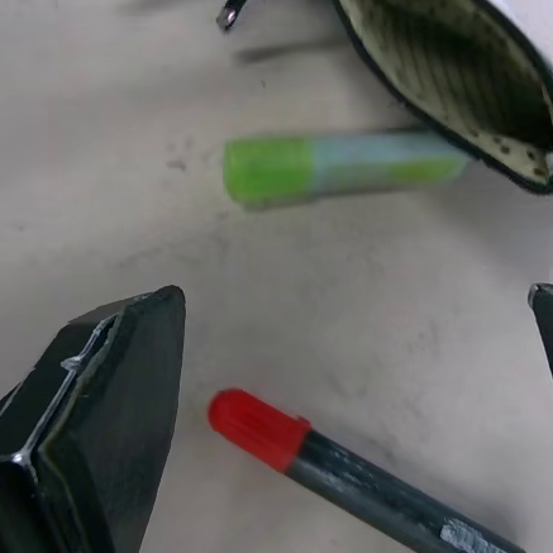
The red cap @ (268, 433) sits 14 centimeters from the camera.
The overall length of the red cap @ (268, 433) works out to 3 centimeters.
